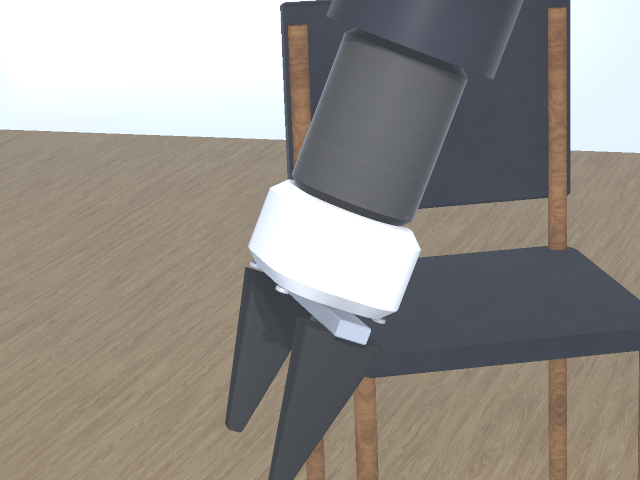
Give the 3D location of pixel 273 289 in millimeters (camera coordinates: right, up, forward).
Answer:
(-17, -18, 667)

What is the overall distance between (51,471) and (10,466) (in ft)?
0.267

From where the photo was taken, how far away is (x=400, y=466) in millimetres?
3109

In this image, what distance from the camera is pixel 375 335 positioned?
2.349m

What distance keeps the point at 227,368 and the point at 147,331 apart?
1.026 ft

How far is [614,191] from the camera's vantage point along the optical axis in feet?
16.008

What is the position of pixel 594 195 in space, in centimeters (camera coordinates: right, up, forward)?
(73.2, 11.9, 484.6)

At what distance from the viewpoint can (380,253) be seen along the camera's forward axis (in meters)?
0.613

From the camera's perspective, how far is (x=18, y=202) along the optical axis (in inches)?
197.17

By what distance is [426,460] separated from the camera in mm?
3130

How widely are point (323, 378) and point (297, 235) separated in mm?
49

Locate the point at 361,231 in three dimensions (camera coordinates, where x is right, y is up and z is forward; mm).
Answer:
(14, 3, 610)

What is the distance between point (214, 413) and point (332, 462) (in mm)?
337

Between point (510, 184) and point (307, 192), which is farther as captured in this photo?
point (510, 184)

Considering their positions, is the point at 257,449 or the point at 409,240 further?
the point at 257,449

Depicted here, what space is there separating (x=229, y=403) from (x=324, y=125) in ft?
0.388

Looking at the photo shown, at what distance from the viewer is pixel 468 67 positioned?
0.608m

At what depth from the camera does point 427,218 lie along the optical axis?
184.32 inches

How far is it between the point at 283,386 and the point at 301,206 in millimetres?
2914

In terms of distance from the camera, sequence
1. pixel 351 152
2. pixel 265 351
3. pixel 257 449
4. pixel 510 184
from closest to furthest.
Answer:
pixel 351 152 → pixel 265 351 → pixel 510 184 → pixel 257 449

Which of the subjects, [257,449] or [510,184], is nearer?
[510,184]

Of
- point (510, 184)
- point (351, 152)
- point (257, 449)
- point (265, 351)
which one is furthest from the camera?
point (257, 449)

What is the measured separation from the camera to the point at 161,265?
14.285 ft
